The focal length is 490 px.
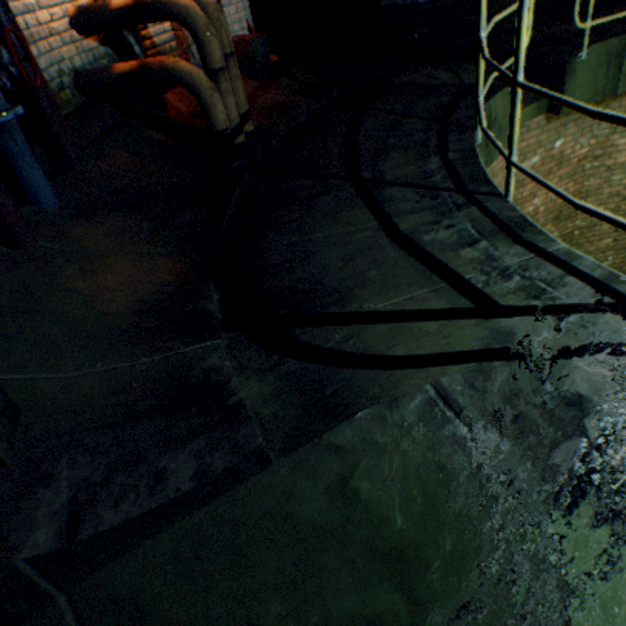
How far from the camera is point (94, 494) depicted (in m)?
1.74

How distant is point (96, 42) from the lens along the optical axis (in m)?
4.97

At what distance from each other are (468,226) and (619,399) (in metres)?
1.52

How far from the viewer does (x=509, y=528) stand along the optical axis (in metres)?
1.74

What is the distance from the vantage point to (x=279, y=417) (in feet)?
6.94

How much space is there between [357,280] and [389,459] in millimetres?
1249

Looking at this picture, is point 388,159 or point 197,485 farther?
point 388,159

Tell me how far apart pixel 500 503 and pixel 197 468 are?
1115 mm

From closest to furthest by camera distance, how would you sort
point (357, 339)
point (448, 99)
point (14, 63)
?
point (357, 339)
point (14, 63)
point (448, 99)

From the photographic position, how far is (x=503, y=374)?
2.10 m

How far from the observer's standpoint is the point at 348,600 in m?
1.50

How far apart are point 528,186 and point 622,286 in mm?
5251

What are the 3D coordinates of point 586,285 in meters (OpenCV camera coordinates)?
(1.39, -0.13, 2.46)

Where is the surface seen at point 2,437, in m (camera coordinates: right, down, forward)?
(-1.15, 0.47, 1.85)

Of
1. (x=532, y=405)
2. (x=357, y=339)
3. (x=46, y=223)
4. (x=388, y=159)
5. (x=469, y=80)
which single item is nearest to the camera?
(x=532, y=405)

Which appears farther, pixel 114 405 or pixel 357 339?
pixel 357 339

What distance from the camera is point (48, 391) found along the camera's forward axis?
2.21m

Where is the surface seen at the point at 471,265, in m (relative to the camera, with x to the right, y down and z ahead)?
(0.90, -0.25, 2.79)

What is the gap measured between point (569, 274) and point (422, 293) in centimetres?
77

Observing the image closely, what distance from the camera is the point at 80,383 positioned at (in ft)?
7.46

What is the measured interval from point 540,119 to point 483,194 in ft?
13.3

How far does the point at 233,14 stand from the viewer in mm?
6541

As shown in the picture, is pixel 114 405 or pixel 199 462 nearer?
pixel 199 462
